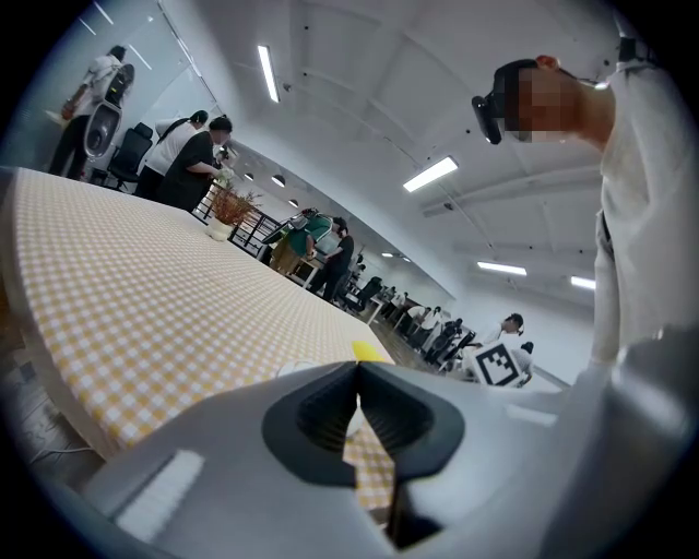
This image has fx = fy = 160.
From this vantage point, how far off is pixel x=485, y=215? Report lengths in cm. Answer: The camera is 266 cm from pixel x=485, y=215.
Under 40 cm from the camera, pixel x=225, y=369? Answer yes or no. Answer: Yes.
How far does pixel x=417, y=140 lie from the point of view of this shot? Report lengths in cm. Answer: 229 cm, roughly.
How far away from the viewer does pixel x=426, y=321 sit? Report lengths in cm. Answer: 460 cm from the camera.
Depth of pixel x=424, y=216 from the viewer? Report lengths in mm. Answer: Around 3962 mm.
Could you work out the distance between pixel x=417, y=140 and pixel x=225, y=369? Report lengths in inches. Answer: About 141 in, straight-line.
